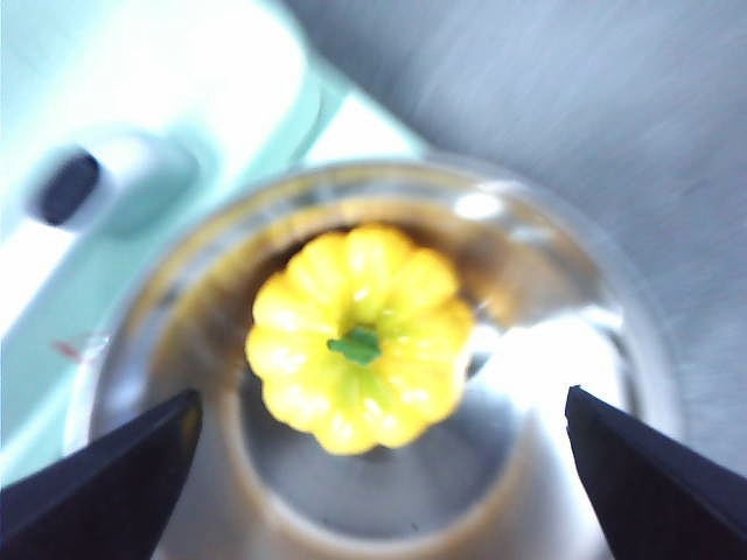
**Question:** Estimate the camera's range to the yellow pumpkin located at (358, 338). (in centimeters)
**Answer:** 16.7 cm

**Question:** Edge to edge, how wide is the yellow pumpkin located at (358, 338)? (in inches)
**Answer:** 2.8 in

